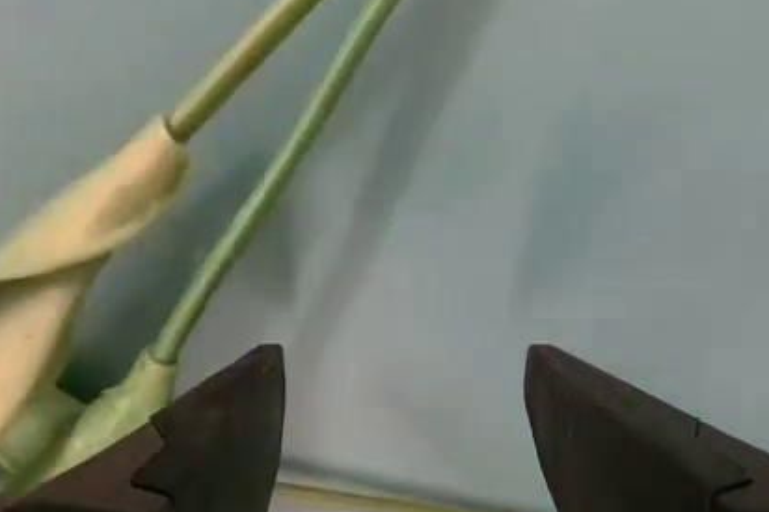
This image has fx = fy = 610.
Operator: Shift the hand to face the thin stem at (395, 509): how much over and up or down? Round it.
Robot: Shift 0 centimeters left and 5 centimeters down.
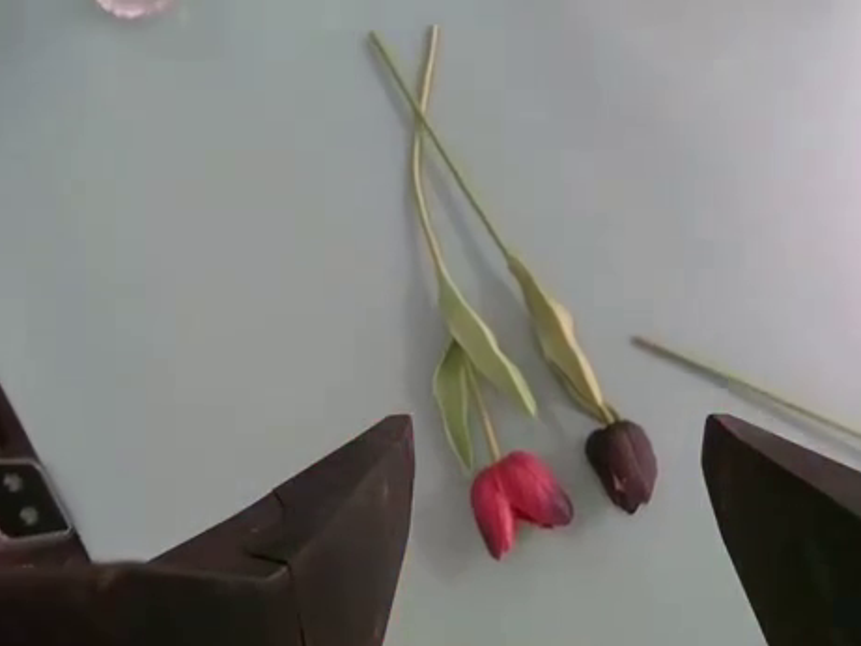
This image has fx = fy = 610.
Operator: Shift the hand to face the red flower: how much over and up or down? Round it.
Robot: Shift 1 centimeter left and 13 centimeters down.
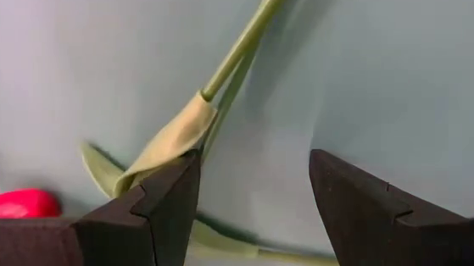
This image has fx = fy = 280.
Operator: Shift the hand to face the pale leaf at (151, 160): how much over and up or down? Round it.
Robot: Shift 4 centimeters left and 0 centimeters up.
